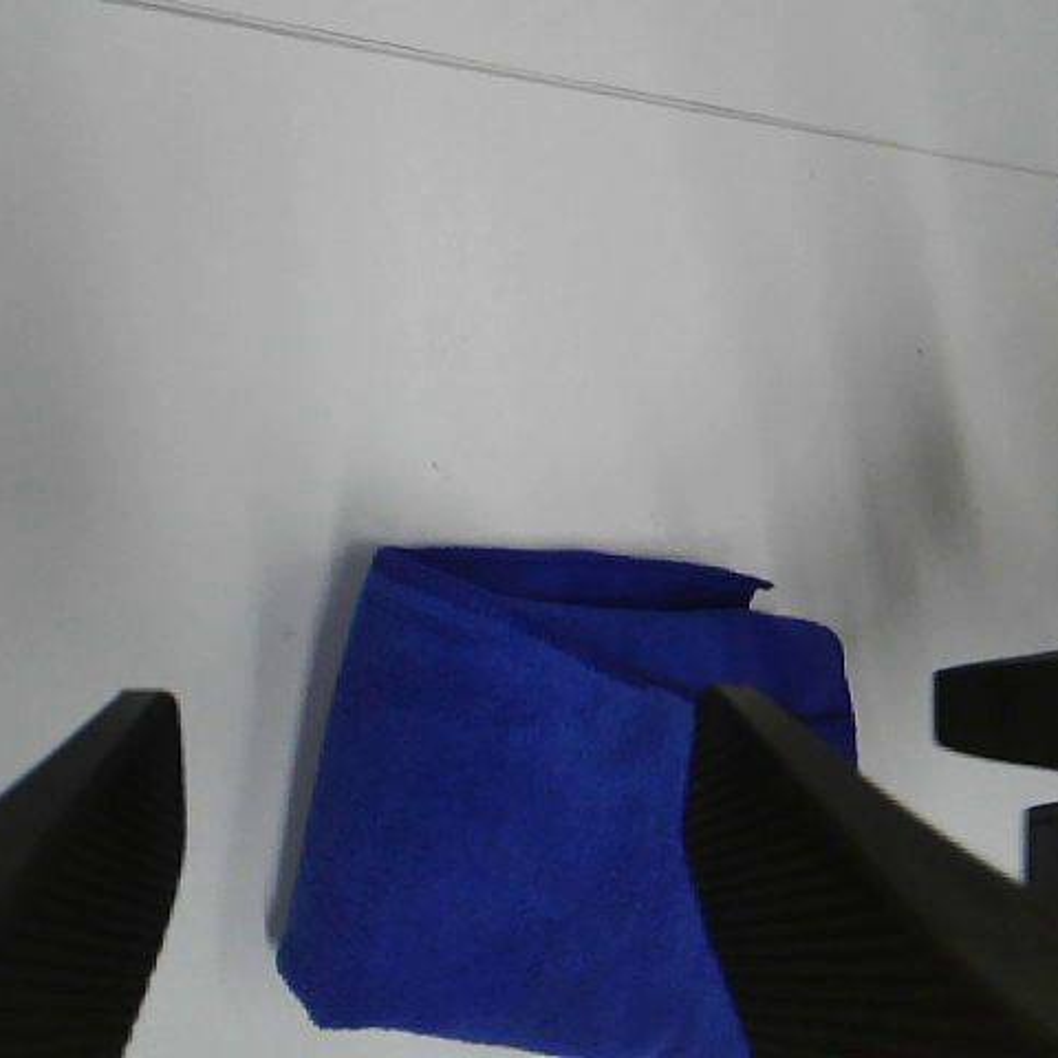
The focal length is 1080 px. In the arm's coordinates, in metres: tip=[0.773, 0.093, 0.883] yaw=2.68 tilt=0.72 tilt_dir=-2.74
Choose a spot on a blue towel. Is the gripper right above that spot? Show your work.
Blue towel: pixel (494, 893)
Where the gripper would land: (86, 704)
Error right in the image ≈ 0.086 m
Error up in the image ≈ -0.042 m
Image right, in the arm's axes = (cos(yaw), sin(yaw)) = (cos(2.68), sin(2.68)) = (-0.895, 0.445)
Image up, in the arm's axes = (-sin(yaw), cos(yaw)) = (-0.445, -0.895)
Move = error right × image right + error up × image up = 0.086 × (-0.895, 0.445) + (-0.042) × (-0.445, -0.895) = (-0.058, 0.076) m
Target = tip + move = (0.773, 0.093) + (-0.058, 0.076) = (0.715, 0.169) m
Distance to move = √((-0.058)² + 0.076²) = 0.096 m
Lined up (within 0.02 m)? 0.096 ≥ 0.02, so no
